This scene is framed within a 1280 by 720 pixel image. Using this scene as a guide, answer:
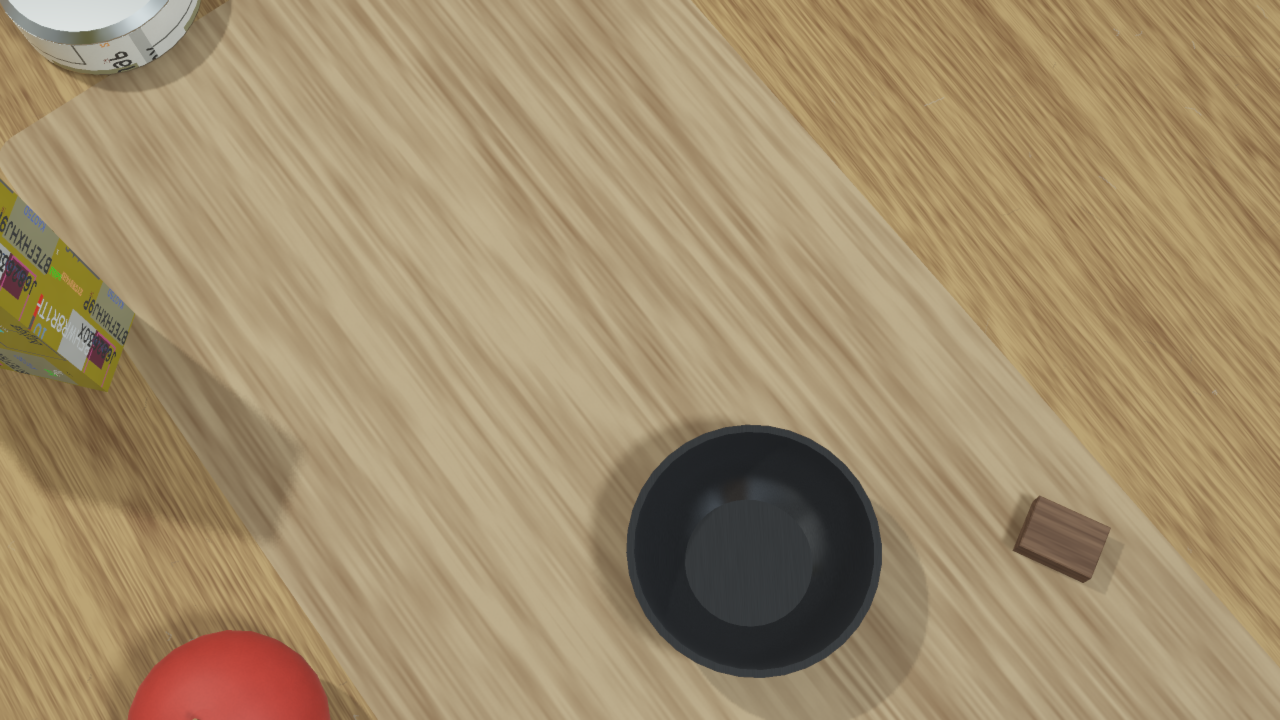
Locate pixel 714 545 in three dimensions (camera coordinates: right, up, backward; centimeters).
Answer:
(3.0, -7.5, -58.9)

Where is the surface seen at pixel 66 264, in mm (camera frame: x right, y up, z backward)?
(-218, 36, -554)

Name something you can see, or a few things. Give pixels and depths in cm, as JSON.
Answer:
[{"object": "block", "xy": [1062, 539], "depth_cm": 58.0}]

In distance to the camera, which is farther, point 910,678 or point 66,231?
point 66,231

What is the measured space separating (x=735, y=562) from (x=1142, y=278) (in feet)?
0.71

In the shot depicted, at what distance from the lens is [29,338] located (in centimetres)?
55.1

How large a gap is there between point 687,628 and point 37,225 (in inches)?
11.20

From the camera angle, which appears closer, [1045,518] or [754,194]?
[1045,518]

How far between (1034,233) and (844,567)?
175 millimetres

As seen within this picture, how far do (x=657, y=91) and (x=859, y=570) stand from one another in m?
0.23

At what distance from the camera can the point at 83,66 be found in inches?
25.55

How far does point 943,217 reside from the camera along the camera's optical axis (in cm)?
63.7

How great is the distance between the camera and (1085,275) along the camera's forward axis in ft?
2.06

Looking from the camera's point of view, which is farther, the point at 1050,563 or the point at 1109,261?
the point at 1109,261

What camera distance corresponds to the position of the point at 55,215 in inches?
25.18

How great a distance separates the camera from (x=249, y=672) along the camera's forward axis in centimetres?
51.9

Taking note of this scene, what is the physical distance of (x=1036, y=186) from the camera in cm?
64.2

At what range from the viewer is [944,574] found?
23.17 inches
